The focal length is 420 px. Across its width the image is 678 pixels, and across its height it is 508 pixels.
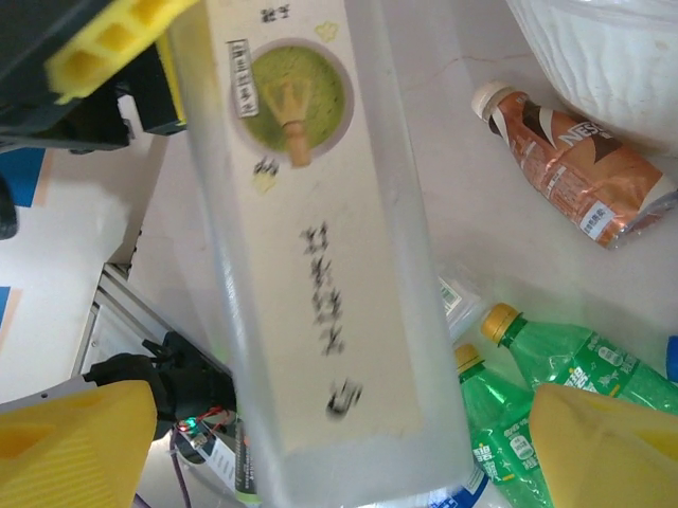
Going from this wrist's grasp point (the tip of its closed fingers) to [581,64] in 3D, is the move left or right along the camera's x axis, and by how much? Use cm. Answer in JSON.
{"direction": "right", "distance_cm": 11.5}

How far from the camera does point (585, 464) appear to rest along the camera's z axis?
0.07 m

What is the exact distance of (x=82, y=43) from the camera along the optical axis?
88 mm

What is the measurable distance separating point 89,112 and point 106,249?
63.3 centimetres

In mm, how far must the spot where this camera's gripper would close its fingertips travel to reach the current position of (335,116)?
66

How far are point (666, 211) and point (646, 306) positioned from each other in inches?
2.72

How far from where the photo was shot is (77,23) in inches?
3.30

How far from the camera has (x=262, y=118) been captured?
9.6 centimetres

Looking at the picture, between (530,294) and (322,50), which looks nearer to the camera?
(322,50)

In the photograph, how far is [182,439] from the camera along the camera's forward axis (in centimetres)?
56.1

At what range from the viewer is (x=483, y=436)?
29.5 cm

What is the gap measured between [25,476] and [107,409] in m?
0.02

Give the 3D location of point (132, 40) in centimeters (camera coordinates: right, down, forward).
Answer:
(-4.7, -5.0, 9.6)

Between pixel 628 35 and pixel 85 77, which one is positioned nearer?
pixel 85 77

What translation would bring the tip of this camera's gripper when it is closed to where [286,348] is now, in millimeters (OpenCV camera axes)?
(-13, -12, 2)

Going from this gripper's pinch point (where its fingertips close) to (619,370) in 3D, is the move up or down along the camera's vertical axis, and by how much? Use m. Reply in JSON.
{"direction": "down", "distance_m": 0.040}

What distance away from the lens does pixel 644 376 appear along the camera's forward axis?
0.26 metres

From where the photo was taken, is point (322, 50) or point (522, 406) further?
point (522, 406)

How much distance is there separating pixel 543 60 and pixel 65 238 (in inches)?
26.41

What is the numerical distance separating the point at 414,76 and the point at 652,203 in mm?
244

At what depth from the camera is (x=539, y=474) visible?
27.6 centimetres

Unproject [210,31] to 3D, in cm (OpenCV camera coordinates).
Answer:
(-2.9, -5.2, 9.6)

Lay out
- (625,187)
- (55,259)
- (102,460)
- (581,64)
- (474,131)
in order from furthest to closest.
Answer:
(55,259)
(474,131)
(625,187)
(581,64)
(102,460)

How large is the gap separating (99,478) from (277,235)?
5.8 cm

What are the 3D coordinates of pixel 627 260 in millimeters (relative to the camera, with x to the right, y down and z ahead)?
(213, 5, 302)

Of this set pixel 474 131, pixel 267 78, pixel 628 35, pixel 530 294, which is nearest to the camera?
pixel 267 78

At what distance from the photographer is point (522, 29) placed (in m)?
0.22
